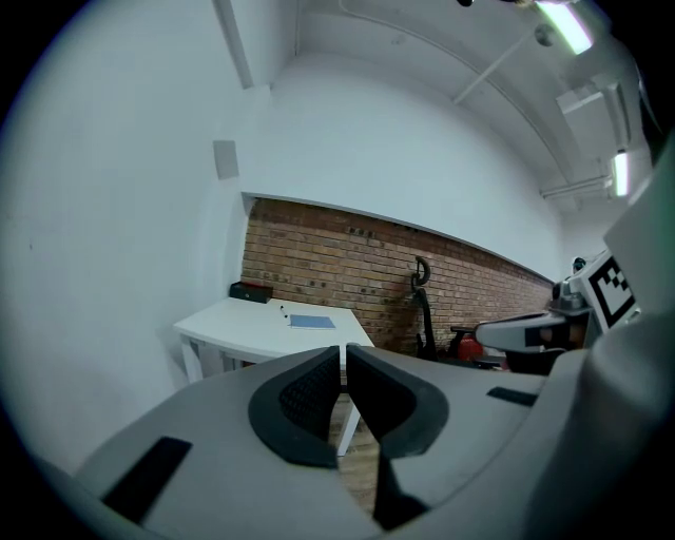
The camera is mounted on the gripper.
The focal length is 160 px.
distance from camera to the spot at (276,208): 1027 mm
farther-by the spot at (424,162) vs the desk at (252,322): 361 mm
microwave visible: No
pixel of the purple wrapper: Not in frame
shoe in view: No
